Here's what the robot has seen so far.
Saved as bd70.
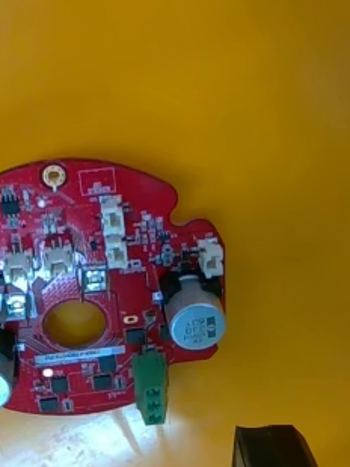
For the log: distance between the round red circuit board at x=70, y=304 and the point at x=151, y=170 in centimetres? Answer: 4.7
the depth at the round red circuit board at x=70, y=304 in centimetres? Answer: 18.0
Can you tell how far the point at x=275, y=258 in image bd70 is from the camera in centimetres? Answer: 19.2
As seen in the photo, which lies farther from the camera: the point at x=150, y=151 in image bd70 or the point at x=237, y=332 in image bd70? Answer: point at x=237, y=332 in image bd70
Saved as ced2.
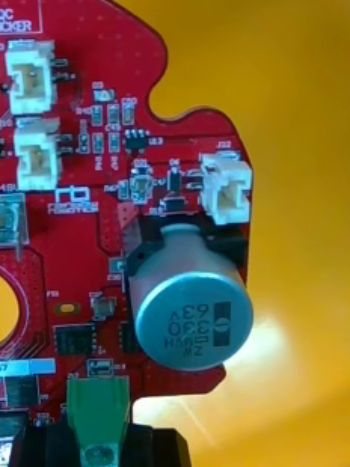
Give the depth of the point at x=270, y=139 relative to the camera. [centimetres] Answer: 19.4
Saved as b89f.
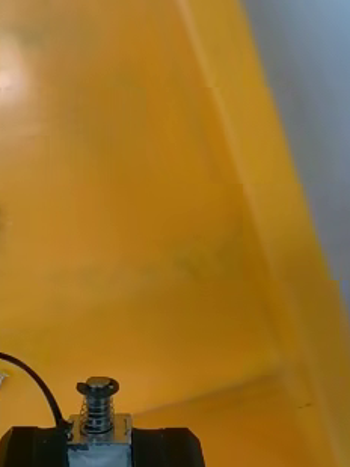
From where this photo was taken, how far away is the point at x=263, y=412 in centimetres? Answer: 24.9
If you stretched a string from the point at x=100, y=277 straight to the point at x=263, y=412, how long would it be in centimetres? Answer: 8.4
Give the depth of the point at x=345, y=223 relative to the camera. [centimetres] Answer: 24.6
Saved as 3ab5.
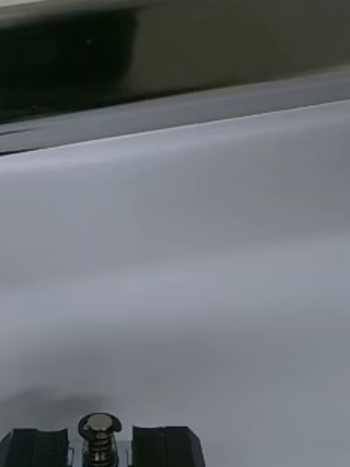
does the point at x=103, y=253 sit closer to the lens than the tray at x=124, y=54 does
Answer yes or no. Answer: No
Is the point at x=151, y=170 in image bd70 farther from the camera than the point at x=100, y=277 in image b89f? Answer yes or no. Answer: No
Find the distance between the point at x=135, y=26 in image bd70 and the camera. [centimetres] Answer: 15.9
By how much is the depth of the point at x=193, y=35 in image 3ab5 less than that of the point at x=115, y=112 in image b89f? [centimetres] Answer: 16.7
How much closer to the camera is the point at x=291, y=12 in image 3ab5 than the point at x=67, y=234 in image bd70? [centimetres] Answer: 9.9
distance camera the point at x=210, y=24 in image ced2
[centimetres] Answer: 17.4
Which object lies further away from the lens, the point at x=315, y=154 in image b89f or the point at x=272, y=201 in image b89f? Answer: point at x=315, y=154 in image b89f
